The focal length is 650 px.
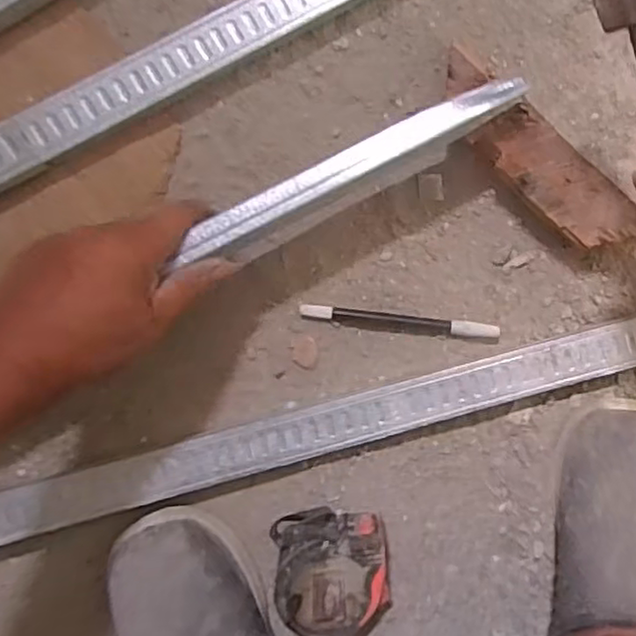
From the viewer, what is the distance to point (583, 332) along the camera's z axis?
0.45 metres

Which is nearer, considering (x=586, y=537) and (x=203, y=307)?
(x=586, y=537)

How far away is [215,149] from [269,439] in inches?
8.24

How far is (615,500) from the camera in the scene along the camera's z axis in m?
0.44

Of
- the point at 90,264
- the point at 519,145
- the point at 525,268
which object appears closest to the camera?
the point at 90,264

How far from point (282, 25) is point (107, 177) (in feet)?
0.53

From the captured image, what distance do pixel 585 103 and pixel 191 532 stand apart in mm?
417

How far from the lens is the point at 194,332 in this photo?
0.51 meters

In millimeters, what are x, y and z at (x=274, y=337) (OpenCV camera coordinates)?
(-26, 12, 493)

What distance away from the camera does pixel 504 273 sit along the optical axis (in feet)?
1.53

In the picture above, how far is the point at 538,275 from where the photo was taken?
0.47m

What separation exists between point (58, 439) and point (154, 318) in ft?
0.58

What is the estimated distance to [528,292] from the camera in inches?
18.44

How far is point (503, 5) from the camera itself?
43.9cm

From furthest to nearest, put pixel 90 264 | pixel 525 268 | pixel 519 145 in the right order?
pixel 525 268 → pixel 519 145 → pixel 90 264

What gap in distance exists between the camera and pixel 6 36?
0.47 m

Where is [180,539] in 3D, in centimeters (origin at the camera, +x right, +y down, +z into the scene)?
(-8.5, 14.7, 48.7)

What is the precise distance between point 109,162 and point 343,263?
0.17 metres

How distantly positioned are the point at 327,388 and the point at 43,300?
0.677 feet

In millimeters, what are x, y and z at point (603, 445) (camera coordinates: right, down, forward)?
(202, 90, 434)

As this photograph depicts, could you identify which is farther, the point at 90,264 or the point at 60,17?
the point at 60,17

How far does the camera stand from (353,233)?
1.565 ft
